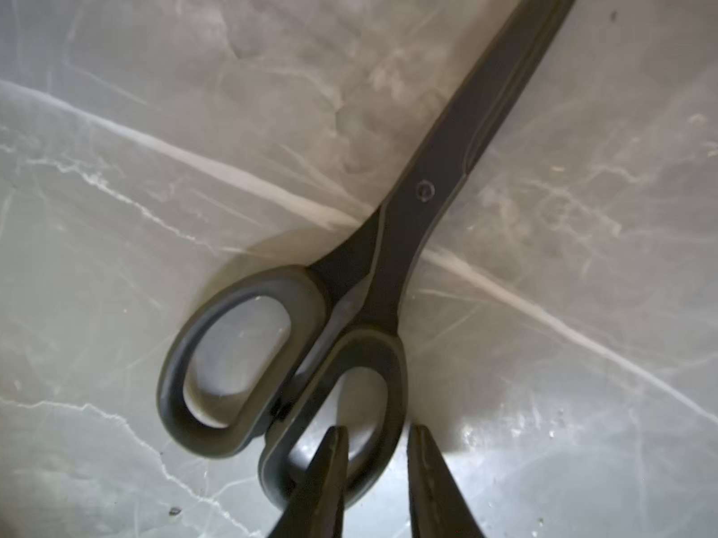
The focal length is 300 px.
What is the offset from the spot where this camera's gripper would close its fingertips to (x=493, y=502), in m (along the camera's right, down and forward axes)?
(0.040, 0.020, 0.001)

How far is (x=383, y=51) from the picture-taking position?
0.076 metres

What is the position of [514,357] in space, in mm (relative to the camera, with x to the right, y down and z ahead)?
(45, 24, 86)

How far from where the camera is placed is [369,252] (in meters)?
0.083

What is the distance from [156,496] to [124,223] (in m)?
0.094

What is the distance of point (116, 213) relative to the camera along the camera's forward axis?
3.75 inches

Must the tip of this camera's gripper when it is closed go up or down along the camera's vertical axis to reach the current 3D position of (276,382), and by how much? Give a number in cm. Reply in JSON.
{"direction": "up", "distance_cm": 2.0}

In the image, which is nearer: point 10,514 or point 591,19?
point 591,19

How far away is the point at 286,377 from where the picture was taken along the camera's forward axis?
88mm

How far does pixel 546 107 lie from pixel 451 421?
0.279ft

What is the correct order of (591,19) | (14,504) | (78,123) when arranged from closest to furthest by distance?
(591,19)
(78,123)
(14,504)

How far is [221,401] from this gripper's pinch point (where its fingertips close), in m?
0.050

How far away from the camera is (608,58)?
7.1 cm

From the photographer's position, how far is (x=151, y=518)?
11.6 centimetres

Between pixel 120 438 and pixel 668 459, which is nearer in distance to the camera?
pixel 668 459

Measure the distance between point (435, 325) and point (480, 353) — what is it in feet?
0.050

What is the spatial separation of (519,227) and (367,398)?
0.064 metres

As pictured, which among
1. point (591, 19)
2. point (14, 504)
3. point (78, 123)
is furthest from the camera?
point (14, 504)

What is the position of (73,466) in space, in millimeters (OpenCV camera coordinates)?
(-106, 69, 116)

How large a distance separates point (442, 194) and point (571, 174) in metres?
0.033

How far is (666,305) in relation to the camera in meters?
0.079

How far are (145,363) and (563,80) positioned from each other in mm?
144

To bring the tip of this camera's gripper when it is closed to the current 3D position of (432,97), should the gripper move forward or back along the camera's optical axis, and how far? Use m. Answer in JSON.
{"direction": "back", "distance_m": 0.018}

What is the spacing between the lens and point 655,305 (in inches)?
3.11

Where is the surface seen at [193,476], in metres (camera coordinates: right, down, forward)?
(-0.060, 0.070, 0.111)

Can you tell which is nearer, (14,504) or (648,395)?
(648,395)

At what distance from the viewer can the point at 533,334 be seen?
8.4cm
